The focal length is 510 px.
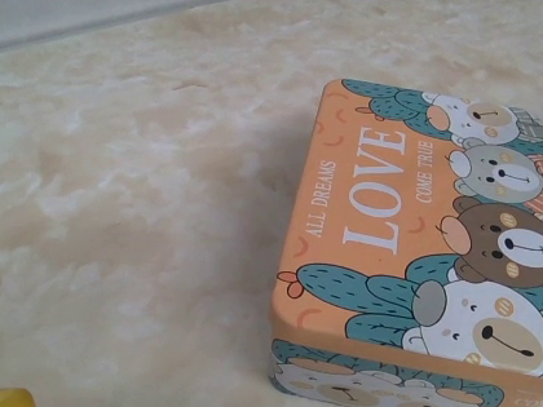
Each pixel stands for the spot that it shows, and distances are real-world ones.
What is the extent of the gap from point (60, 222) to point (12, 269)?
0.04 m

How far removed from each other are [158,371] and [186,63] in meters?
0.28

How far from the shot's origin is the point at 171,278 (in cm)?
29.5

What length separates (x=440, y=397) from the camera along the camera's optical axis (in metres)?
0.22

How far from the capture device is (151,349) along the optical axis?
26.4 centimetres

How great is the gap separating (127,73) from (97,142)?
0.09 metres

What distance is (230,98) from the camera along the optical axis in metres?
0.41

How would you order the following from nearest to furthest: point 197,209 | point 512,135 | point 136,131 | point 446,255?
point 446,255 → point 512,135 → point 197,209 → point 136,131

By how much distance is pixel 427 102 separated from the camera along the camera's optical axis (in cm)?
29.8

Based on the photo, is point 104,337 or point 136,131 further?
point 136,131

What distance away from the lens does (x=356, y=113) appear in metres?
0.29

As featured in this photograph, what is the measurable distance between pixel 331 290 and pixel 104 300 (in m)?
0.14

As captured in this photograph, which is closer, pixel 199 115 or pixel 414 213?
pixel 414 213

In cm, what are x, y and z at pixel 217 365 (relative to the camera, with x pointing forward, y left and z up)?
(25.9, 2.8, -8.4)

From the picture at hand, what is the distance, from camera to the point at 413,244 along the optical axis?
0.740 feet

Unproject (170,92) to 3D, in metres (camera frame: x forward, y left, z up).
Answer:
(0.415, 0.081, 0.088)

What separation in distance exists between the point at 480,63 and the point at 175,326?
36.7 cm

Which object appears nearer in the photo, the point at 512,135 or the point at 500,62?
the point at 512,135

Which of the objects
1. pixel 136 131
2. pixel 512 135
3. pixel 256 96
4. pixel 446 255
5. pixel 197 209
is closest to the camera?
pixel 446 255

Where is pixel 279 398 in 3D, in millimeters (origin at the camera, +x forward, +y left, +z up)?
(248, -4, -97)

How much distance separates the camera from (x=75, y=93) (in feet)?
1.34

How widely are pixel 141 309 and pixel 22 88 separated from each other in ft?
0.77

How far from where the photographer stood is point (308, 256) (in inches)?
8.59
